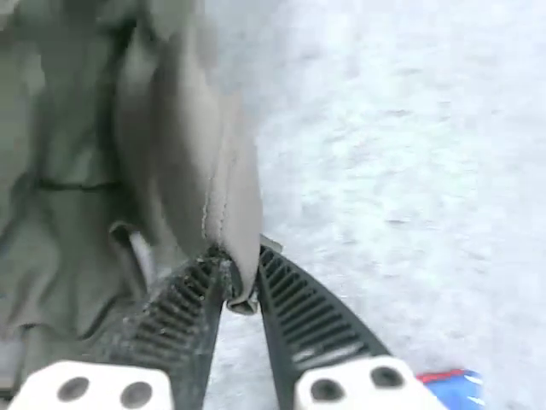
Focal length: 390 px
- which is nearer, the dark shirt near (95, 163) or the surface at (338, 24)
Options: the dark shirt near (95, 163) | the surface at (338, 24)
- the dark shirt near (95, 163)
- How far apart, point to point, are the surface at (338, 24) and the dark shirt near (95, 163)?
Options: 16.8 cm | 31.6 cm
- 16.8 cm
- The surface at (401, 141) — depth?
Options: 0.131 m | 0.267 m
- 0.267 m
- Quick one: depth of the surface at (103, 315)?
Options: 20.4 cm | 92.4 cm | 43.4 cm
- 20.4 cm
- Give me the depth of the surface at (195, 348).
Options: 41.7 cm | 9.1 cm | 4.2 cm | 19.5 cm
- 9.1 cm
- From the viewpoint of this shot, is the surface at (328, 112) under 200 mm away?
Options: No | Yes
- No
